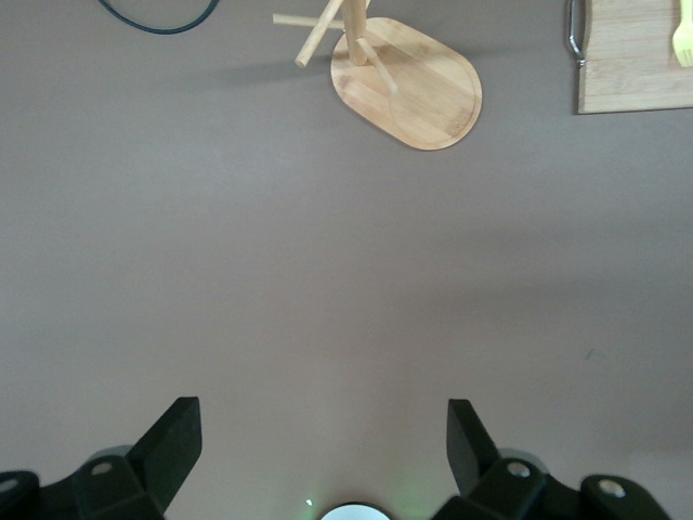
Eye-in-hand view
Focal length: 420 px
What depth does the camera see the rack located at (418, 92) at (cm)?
Around 58.0 centimeters.
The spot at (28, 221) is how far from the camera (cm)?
Looks like 64.7 centimeters.
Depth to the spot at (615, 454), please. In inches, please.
Approximately 26.6 inches.
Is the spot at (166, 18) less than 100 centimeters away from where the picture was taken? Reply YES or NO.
YES
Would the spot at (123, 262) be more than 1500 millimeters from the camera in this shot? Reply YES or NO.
NO
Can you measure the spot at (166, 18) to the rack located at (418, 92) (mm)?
I'd say 371 millimeters.
